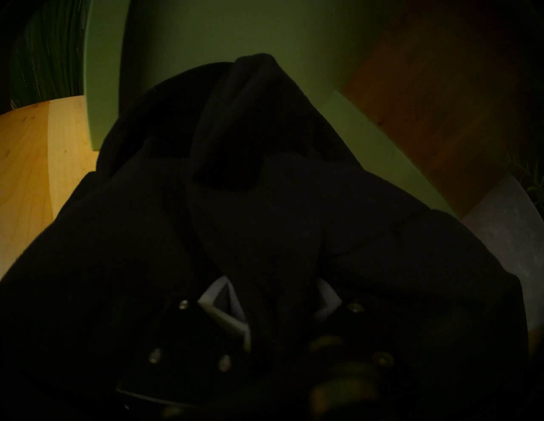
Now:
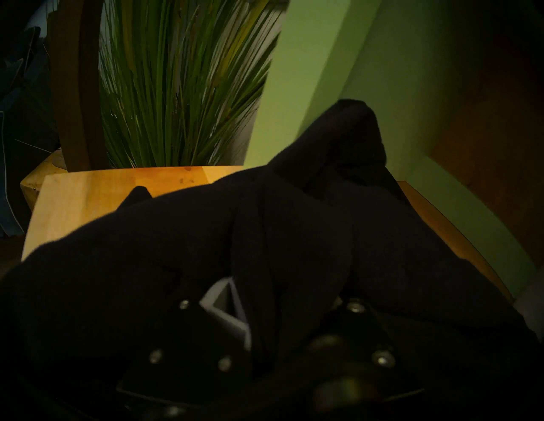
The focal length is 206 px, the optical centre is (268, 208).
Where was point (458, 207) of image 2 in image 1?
[366, 147]
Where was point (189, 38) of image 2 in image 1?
out of view
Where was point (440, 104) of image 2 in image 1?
[343, 26]
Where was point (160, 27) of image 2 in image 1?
out of view
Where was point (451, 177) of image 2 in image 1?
[361, 115]
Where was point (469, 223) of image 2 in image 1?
[377, 164]
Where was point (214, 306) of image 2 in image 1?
on the gripper
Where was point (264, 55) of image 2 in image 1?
out of view
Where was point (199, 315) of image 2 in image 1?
on the gripper
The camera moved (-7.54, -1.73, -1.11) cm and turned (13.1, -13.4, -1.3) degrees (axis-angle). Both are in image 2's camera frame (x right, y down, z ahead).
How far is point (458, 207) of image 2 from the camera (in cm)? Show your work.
Same point in image 1: (366, 147)
Lens distortion: too large to triangulate
Depth by eye ≈ 25.4 cm
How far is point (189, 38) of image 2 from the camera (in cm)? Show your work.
Same point in image 1: out of view, so can't triangulate
Depth by eye ≈ 37.8 cm
